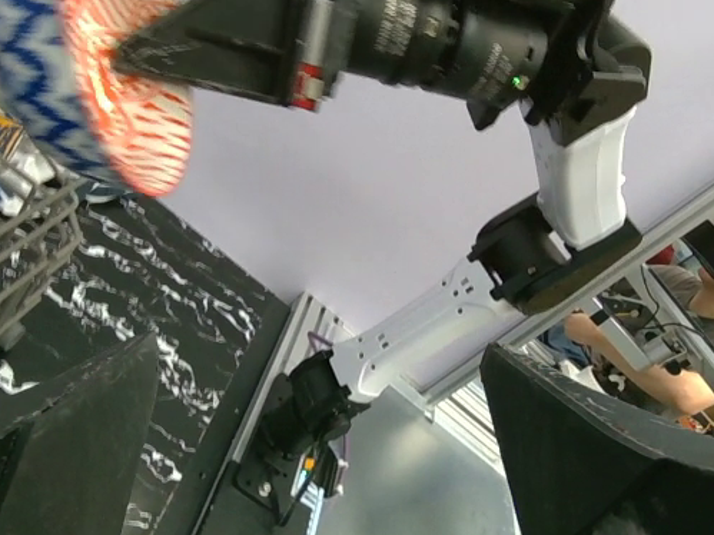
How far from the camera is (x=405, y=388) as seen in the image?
3.197 ft

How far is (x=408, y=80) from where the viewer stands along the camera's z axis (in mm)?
287

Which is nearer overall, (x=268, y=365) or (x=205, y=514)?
(x=205, y=514)

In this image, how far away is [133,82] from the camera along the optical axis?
0.25m

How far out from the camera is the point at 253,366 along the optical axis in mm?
755

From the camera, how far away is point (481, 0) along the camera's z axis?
0.27m

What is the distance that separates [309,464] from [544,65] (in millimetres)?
548

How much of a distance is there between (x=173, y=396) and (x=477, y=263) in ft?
1.21

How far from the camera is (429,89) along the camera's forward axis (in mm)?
293

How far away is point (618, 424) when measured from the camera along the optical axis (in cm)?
8.9

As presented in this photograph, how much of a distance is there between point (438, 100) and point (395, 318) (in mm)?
347

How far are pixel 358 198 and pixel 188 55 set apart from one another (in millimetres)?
625

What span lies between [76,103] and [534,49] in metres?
0.22

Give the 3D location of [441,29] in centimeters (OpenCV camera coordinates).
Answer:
(4.0, -11.3, 26.8)

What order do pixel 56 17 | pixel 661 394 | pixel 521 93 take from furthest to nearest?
pixel 661 394, pixel 521 93, pixel 56 17

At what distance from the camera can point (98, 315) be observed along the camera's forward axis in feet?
2.06

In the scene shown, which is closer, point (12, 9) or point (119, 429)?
point (119, 429)

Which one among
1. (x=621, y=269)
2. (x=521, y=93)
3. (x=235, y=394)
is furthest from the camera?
(x=621, y=269)

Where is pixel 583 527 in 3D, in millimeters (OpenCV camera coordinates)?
(37, 43, 92)

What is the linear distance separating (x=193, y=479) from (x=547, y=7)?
21.06 inches

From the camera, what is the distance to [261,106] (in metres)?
0.82

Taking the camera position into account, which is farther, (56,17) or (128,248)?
(128,248)

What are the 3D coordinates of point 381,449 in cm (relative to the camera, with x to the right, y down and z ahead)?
(3.5, 27.1, 82.3)
